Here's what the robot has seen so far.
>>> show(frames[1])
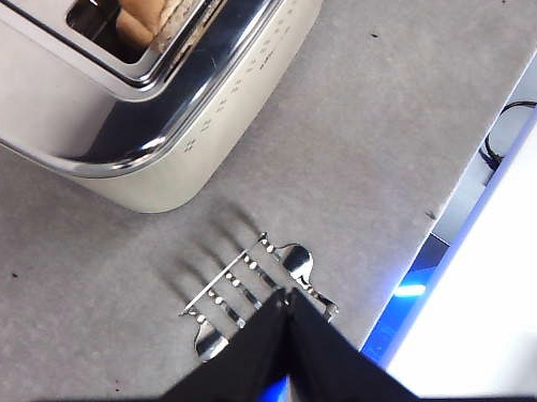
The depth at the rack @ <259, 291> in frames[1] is 39 centimetres.
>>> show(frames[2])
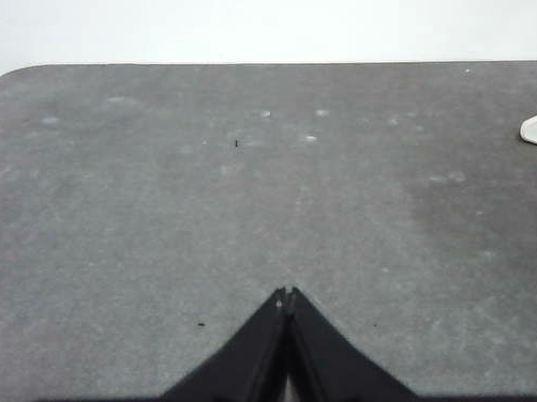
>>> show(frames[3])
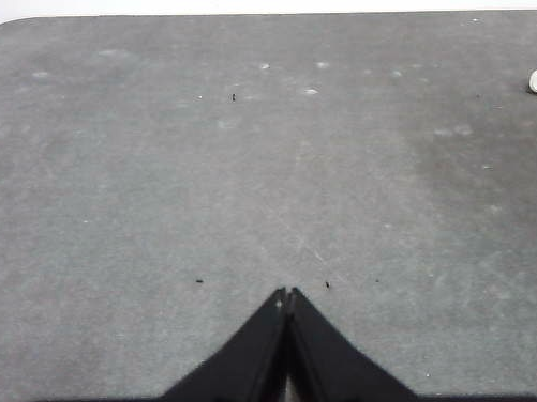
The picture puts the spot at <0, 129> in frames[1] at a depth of 21 centimetres.
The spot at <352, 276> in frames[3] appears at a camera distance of 28 centimetres.
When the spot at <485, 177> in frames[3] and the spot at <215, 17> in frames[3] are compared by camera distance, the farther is the spot at <215, 17> in frames[3].
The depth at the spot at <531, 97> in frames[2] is 59 centimetres.
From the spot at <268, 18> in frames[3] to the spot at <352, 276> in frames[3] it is 50 centimetres.
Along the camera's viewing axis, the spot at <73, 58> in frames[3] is 57 centimetres out.
